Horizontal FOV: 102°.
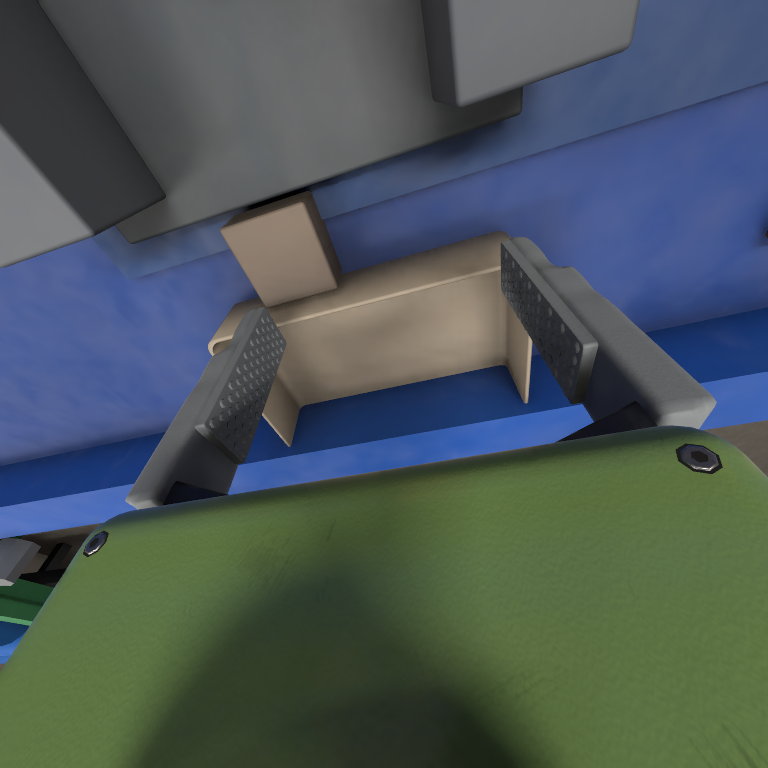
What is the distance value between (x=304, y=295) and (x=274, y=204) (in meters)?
0.051

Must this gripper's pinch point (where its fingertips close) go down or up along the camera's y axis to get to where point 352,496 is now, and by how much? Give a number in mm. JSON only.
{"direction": "down", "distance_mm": 56}

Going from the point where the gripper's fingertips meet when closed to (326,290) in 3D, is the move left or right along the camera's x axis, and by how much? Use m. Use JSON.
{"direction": "left", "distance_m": 0.034}

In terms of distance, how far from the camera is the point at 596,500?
0.039m

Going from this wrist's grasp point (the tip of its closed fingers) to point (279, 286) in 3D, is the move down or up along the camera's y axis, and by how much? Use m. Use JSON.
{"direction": "up", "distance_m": 0.020}

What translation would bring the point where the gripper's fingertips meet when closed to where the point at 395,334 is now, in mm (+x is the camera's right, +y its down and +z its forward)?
(10, -1, 106)

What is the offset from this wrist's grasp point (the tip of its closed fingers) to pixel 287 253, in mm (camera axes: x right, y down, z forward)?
(-53, -35, 35)

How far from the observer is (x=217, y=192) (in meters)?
0.163

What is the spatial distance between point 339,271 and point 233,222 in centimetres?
6.4

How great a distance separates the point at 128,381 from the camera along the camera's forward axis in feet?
0.923

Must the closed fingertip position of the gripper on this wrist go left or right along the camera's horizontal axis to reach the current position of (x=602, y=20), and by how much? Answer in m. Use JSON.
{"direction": "right", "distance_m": 0.061}

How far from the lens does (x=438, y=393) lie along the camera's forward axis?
0.267 m

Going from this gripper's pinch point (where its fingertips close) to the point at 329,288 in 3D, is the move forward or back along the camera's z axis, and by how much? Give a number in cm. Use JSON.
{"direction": "forward", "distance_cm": 5.0}

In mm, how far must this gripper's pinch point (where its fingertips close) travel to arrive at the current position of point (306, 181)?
79

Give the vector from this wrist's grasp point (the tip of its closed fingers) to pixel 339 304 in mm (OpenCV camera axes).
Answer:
(-25, -7, 39)

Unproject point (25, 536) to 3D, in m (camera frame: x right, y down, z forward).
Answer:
(-3.020, 1.285, 2.623)

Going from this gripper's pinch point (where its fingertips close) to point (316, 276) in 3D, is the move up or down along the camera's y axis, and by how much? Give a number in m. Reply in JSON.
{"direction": "up", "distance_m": 0.025}

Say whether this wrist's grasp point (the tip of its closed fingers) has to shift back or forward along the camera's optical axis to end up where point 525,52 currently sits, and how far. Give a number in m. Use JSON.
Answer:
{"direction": "back", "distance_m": 0.052}

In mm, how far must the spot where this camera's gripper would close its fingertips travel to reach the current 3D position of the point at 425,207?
86

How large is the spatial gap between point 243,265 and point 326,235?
0.052 m
